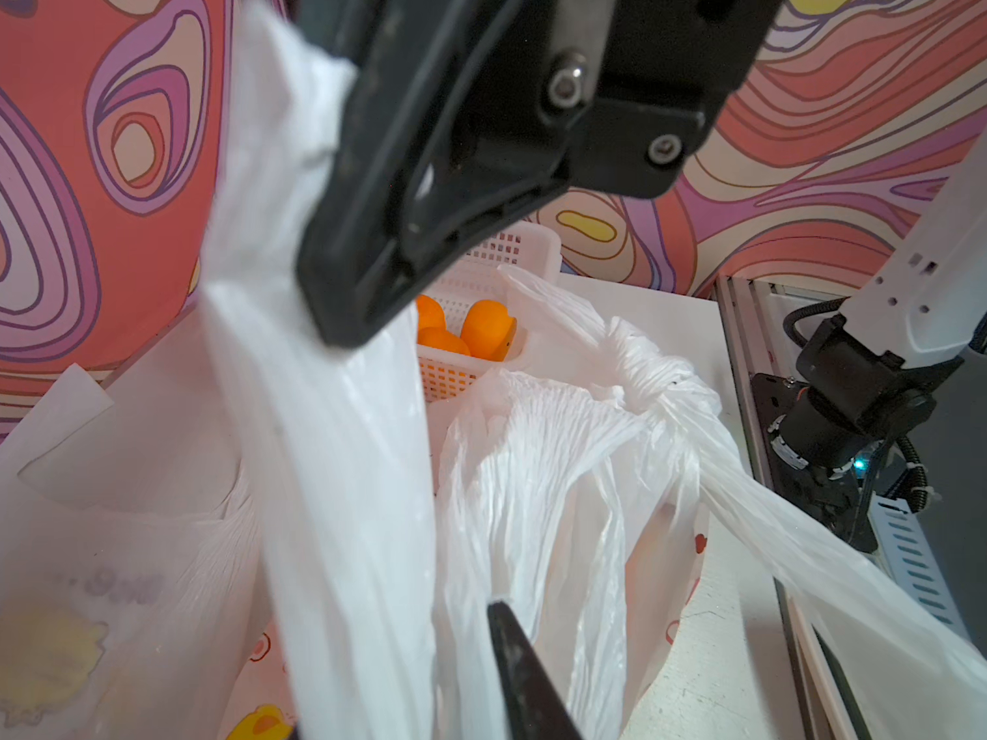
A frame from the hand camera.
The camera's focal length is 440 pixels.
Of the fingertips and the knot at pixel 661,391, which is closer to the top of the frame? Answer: the knot at pixel 661,391
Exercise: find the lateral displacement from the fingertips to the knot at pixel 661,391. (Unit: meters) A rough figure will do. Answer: 0.12m right
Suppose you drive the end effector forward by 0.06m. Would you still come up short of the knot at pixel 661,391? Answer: yes
